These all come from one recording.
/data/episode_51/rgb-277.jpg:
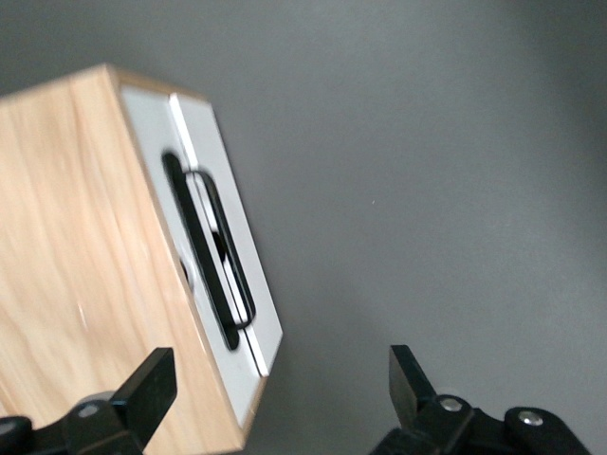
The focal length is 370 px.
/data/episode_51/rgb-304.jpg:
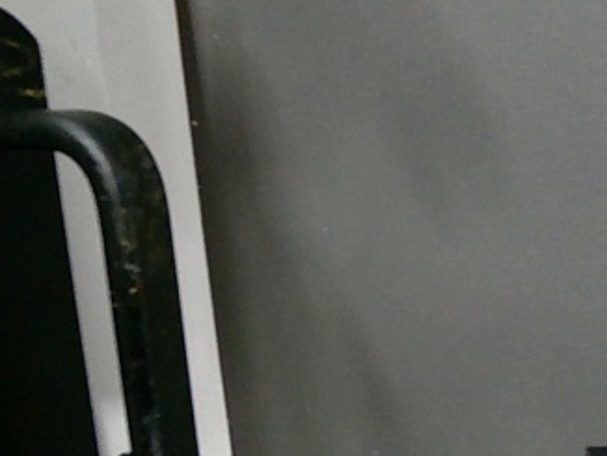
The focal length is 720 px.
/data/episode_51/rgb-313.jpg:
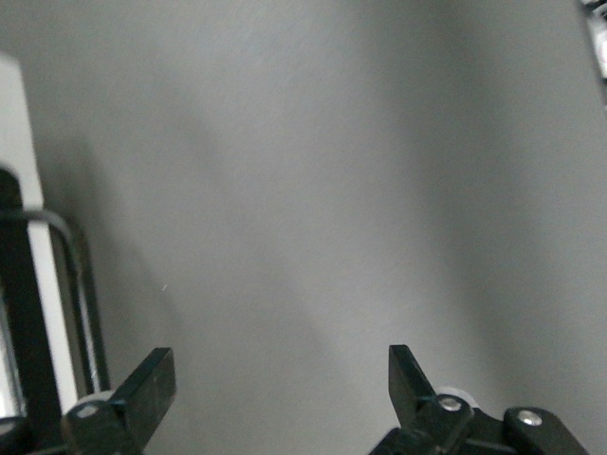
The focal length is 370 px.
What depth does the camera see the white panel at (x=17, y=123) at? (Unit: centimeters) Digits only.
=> 19.0
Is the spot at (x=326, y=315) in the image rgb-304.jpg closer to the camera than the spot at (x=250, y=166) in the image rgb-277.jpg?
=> Yes.
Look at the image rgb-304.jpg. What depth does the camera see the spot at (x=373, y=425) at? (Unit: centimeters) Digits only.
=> 29.7
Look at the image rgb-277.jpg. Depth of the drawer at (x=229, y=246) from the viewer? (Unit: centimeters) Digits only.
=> 34.6
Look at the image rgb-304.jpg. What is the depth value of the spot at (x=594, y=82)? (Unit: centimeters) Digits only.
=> 24.1
